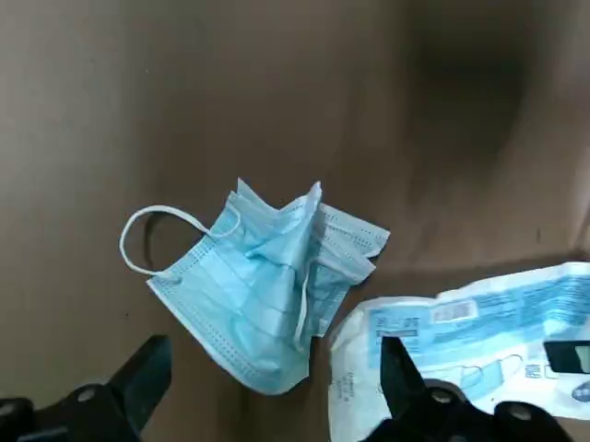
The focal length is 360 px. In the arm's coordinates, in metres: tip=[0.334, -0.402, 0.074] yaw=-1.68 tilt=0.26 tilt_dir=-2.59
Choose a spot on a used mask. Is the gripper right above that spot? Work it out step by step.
Used mask: at (268, 286)
Where the gripper would land: (273, 315)
Offset right in the picture ≈ -0.001 m
Offset up in the picture ≈ 0.009 m
Picture right, in the arm's axes = (cos(yaw), sin(yaw)) = (cos(-1.68), sin(-1.68)) = (-0.109, -0.994)
Picture up, in the arm's axes = (-sin(yaw), cos(yaw)) = (0.994, -0.109)
Move = offset right × picture right + offset up × picture up = -0.001 × (-0.109, -0.994) + 0.009 × (0.994, -0.109) = (0.009, 0.000) m
Goal = tip + move = (0.334, -0.402) + (0.009, 0.000) = (0.343, -0.402) m
Length of the move = √(0.009² + 0.000²) = 0.009 m
Lined up (within 0.02 m)? 0.009 < 0.02, so yes
